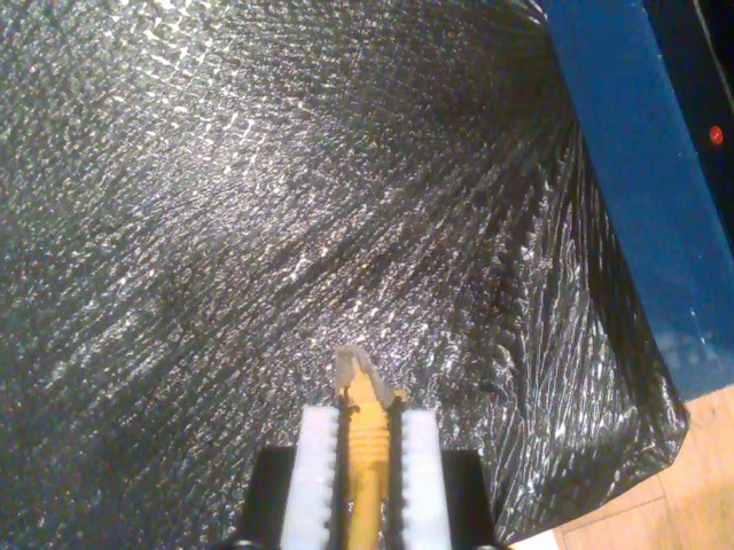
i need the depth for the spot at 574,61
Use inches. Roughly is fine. 16 inches.
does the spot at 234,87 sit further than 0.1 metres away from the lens Yes.
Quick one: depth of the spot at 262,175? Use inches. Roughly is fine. 14 inches.
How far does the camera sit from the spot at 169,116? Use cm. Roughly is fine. 35 centimetres.
